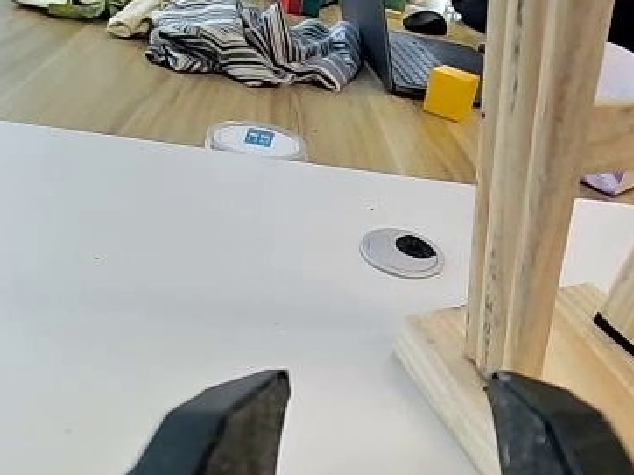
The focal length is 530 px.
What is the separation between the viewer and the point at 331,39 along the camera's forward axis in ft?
2.603

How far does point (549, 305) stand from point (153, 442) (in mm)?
168

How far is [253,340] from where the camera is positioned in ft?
0.858

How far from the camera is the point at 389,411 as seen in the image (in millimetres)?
232

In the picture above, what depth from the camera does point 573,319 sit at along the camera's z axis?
0.281 meters

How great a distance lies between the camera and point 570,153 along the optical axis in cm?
16.5

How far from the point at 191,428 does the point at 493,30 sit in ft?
0.508

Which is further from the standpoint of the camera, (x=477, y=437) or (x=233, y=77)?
(x=233, y=77)

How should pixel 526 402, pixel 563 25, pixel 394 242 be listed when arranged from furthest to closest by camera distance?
1. pixel 394 242
2. pixel 563 25
3. pixel 526 402

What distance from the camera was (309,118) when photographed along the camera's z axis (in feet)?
1.987

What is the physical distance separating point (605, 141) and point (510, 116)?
38mm

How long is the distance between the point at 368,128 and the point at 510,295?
0.435m

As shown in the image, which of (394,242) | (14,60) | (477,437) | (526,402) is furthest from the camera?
(14,60)

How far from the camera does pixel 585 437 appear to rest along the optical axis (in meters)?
0.063

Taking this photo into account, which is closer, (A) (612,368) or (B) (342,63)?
(A) (612,368)

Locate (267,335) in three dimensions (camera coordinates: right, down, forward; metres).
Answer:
(-0.025, 0.049, 0.266)

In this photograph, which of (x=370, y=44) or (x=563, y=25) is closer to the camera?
(x=563, y=25)

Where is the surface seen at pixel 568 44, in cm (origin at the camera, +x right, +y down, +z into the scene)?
(7.0, -5.3, 15.3)

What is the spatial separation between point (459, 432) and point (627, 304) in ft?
0.406

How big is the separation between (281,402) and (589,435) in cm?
5.3

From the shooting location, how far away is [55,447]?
0.656 ft

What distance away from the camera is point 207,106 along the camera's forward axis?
58.4 cm

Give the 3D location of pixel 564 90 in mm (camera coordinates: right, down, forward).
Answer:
(72, -42, 157)
